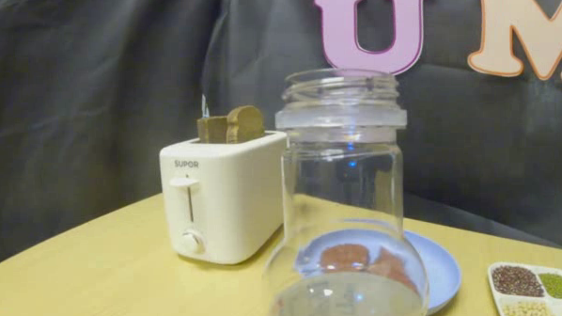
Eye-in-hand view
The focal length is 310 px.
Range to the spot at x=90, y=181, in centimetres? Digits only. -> 65.2
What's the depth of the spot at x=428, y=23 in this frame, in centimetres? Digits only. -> 55.8
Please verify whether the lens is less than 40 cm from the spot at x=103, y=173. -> no
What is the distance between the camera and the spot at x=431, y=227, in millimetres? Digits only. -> 460
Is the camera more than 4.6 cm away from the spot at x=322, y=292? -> yes
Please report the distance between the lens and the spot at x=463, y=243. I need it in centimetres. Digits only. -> 39.2
